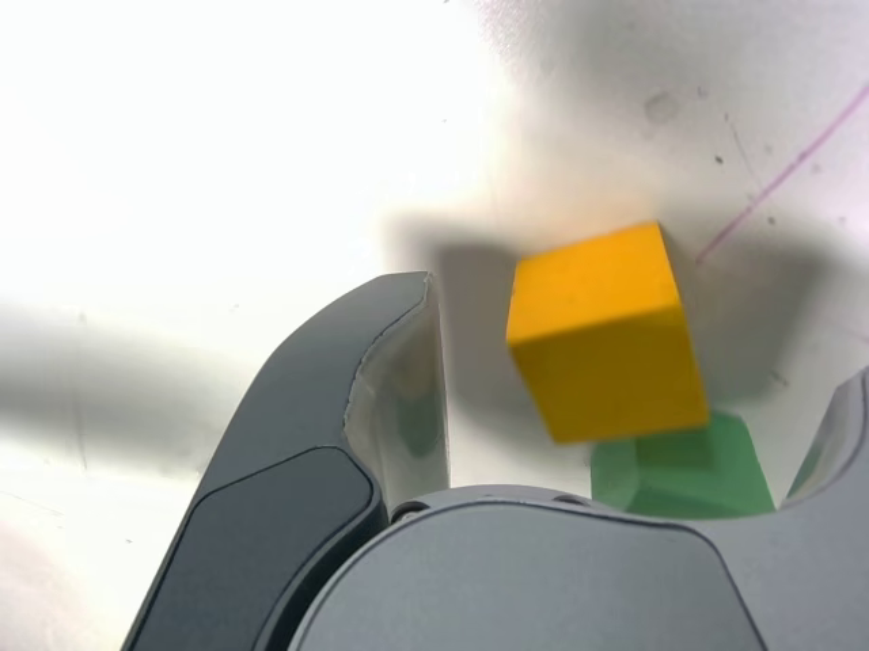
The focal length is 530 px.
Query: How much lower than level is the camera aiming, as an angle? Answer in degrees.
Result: 51
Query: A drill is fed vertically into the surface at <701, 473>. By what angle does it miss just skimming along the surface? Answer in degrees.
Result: 8
